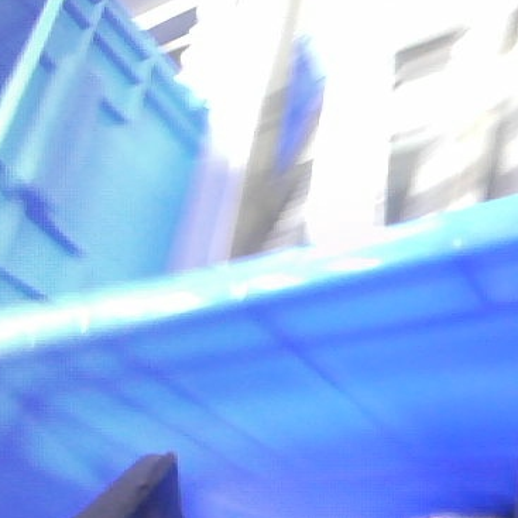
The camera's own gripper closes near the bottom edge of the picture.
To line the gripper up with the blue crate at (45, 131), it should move 17.0 cm to the left and 2.4 cm up.
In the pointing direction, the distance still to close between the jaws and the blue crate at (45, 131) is 31.0 cm.
